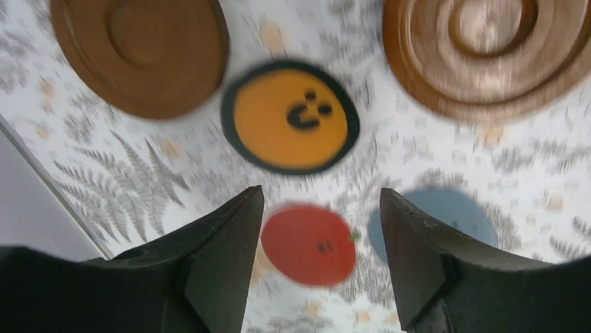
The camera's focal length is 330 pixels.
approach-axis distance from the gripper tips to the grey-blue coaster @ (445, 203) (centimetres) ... 4
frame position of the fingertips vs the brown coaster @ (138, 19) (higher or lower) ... lower
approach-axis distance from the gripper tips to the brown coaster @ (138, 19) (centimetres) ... 10
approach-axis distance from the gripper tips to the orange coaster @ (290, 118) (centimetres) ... 7
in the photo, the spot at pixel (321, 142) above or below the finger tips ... above
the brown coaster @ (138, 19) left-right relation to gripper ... left
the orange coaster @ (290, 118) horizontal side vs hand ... left
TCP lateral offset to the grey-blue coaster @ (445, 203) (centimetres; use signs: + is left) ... -8
